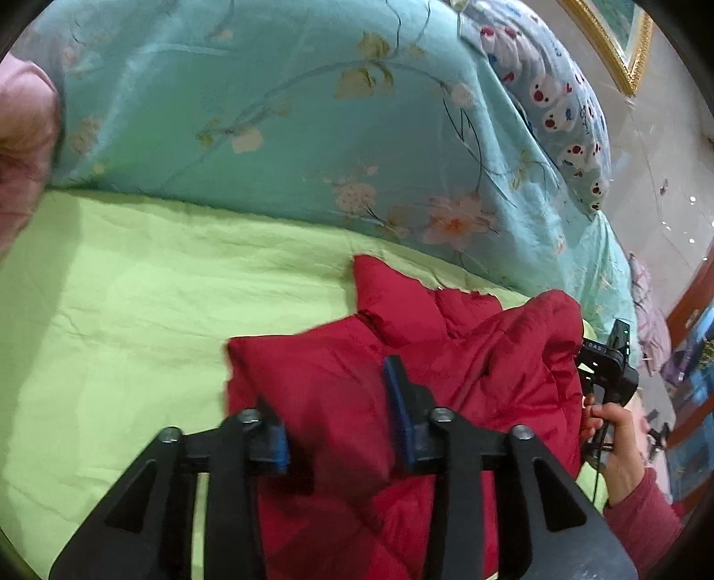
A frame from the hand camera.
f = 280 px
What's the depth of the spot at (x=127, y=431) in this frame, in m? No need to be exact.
0.15 meters

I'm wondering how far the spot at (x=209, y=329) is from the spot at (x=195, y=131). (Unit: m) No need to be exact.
0.20 meters

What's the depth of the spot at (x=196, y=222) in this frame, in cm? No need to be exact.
28 centimeters

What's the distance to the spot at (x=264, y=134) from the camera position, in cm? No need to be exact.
24 centimeters

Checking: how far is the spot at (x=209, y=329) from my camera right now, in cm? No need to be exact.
24 centimeters

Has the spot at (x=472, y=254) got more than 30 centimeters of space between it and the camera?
yes

